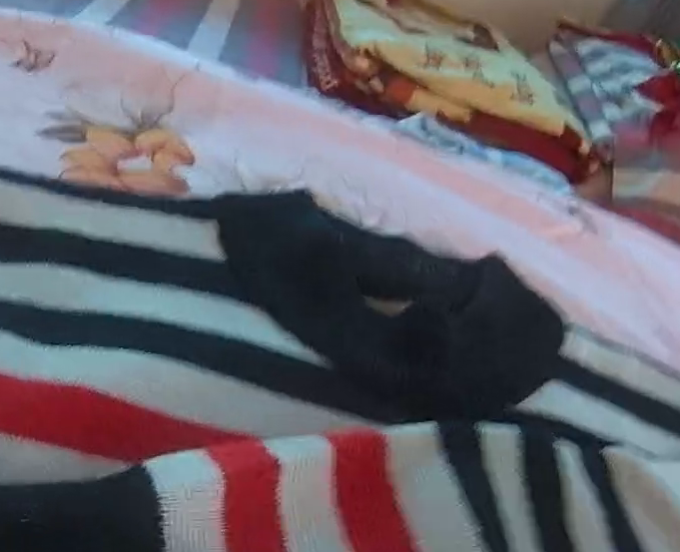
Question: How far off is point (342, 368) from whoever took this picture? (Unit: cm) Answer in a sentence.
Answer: Point (342, 368) is at a depth of 25.1 centimeters.

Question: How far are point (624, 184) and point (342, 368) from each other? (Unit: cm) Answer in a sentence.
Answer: The estimated distance from point (342, 368) to point (624, 184) is 117.8 centimeters.

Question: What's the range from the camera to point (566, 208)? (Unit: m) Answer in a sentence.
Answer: The range from the camera to point (566, 208) is 0.464 meters.

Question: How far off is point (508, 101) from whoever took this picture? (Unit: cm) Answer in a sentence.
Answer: Seen from the camera, point (508, 101) lies at a depth of 126.8 centimeters.

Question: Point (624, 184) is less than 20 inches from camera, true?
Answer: no

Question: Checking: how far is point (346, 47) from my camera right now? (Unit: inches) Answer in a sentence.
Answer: The z-distance from the camera to point (346, 47) is 49.0 inches.

